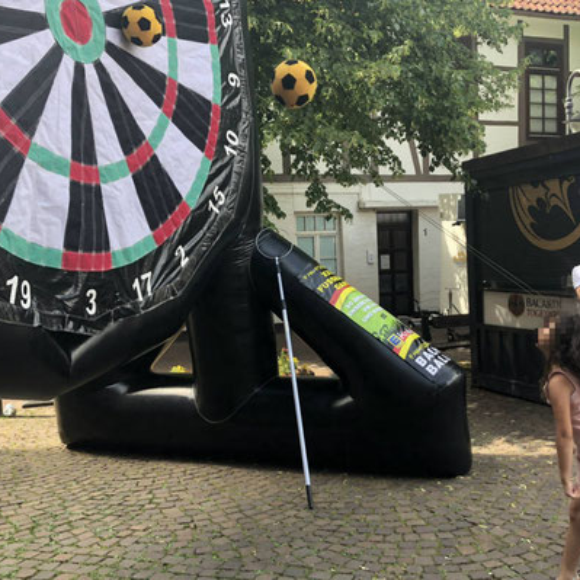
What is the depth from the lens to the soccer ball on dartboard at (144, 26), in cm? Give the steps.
Opposite edges: (142, 4), (142, 47)
True size parallel to the image plane ≈ 20.8 cm
Size in the image = 47 - 4 = 43 px
Focal length ≈ 750 px
Depth = focal length · true size / size in the image = 750 · 20.8 / 43 = 362.8 cm
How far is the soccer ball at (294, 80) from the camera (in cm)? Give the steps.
Opposite edges: (294, 59), (294, 108)
True size parallel to the image plane ≈ 31.2 cm
Size in the image = 108 - 59 = 49 px
Depth = focal length · true size / size in the image = 750 · 31.2 / 49 = 477.6 cm
